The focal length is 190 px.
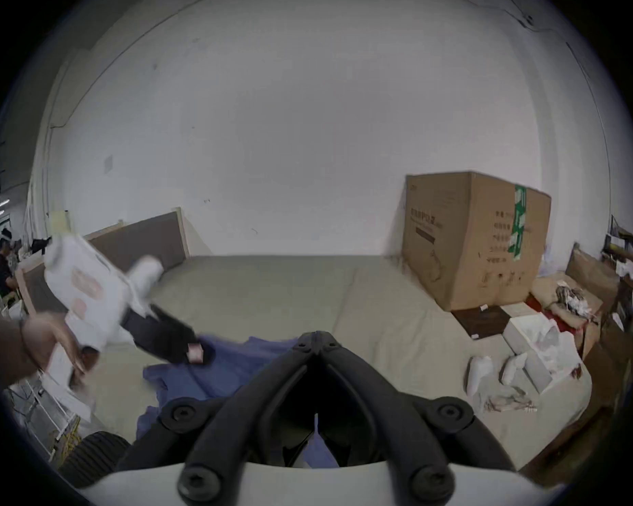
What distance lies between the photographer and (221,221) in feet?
3.851

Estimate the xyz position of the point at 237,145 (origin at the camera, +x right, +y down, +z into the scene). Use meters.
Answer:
(-0.479, -0.657, 1.002)

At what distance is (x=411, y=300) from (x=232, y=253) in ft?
3.645

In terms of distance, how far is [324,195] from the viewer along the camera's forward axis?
107.6 centimetres

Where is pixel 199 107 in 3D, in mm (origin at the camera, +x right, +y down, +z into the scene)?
(-790, -994, 908)

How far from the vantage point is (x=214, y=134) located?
97.9cm

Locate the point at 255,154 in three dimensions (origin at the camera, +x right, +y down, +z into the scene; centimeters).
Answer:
(-36.4, -58.5, 102.0)

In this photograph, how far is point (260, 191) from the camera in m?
1.093

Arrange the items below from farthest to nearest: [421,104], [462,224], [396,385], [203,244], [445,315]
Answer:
[203,244] → [421,104] → [445,315] → [462,224] → [396,385]

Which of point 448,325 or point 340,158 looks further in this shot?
point 340,158

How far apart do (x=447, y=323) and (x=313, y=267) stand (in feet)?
2.238

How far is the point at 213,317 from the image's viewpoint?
23.59 inches

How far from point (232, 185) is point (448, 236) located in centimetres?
117.6

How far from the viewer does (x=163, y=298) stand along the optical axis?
2.266 ft

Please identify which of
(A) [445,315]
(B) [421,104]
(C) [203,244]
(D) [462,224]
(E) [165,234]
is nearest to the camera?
(D) [462,224]

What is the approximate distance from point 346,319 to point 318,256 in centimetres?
59.9

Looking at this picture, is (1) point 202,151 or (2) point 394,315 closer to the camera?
(2) point 394,315

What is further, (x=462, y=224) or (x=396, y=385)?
(x=462, y=224)

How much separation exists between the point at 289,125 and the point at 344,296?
96.6cm

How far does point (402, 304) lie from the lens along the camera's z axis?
651mm

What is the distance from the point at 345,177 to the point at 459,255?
732 mm

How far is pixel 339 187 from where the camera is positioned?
105.4 cm

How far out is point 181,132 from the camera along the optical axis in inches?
38.16
